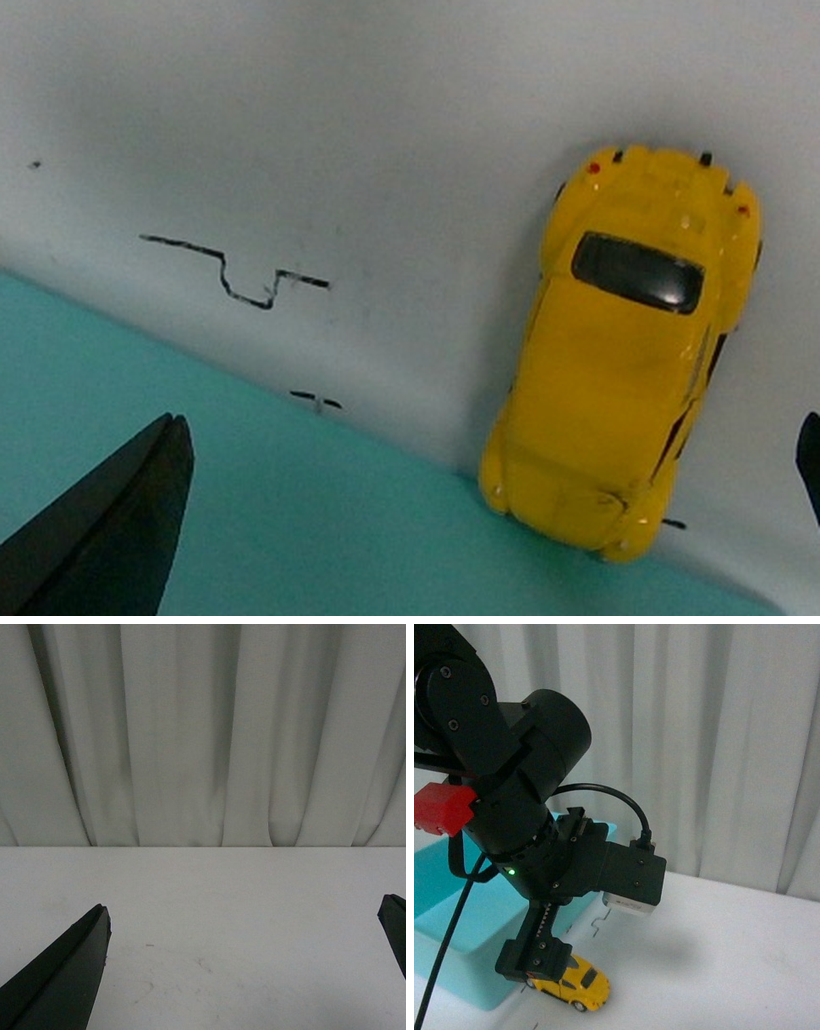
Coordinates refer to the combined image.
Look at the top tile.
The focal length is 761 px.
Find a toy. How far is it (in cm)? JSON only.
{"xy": [631, 344], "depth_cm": 15.3}
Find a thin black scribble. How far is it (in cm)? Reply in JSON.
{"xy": [225, 282], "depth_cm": 24.0}
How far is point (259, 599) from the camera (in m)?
0.162
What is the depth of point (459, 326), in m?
0.211
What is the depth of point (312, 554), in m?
0.180
